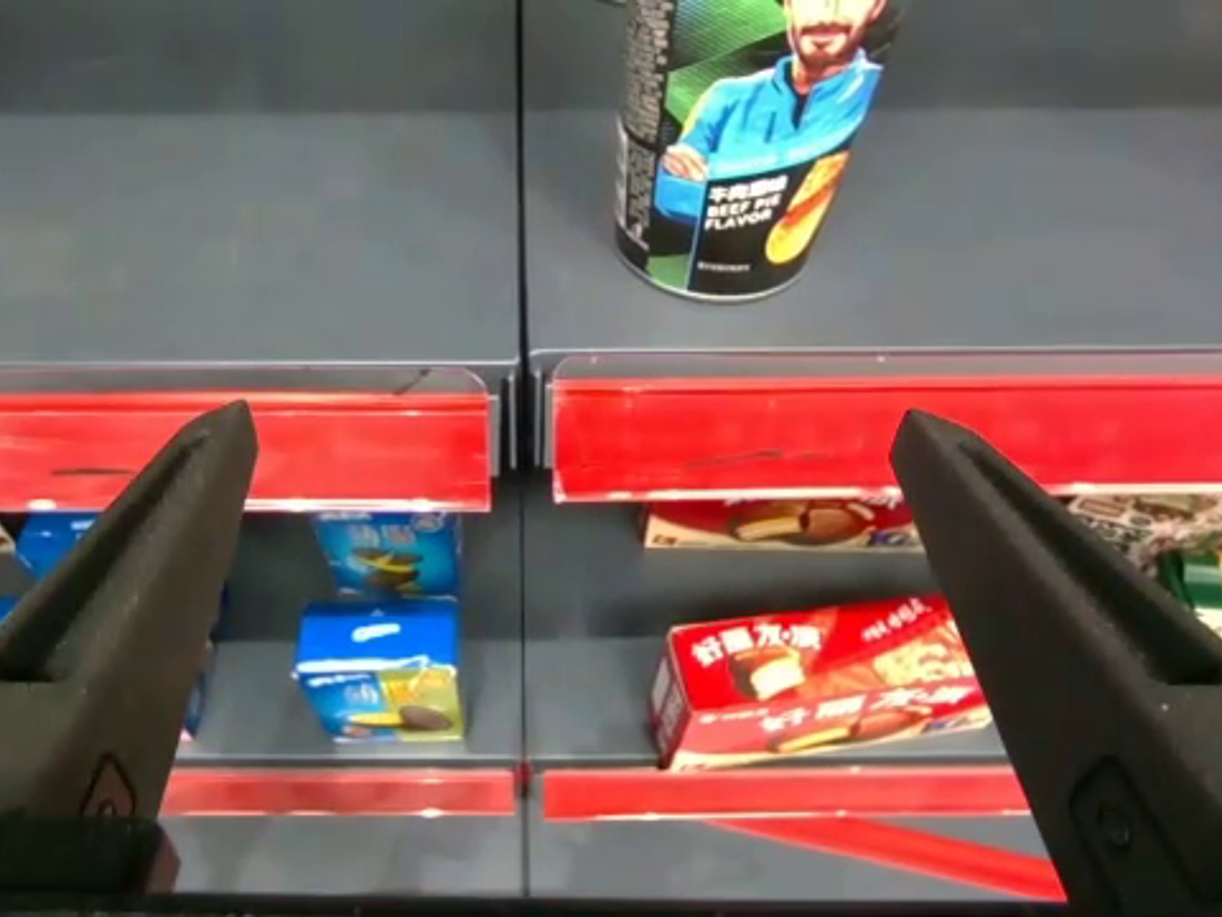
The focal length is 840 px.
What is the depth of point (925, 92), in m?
0.347
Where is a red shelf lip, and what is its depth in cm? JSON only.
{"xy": [362, 449], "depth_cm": 26.2}
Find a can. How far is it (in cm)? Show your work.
Location: (754, 72)
Endpoints: (619, 150), (849, 150)
Size in pixels = 849 - 619 = 230 px
True size: about 6.6 cm
Distance from the camera = focal length * true size / size in pixels = 840 * 6.6 / 230 = 24.1 cm
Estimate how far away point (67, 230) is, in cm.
29.5
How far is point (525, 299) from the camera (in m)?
0.277
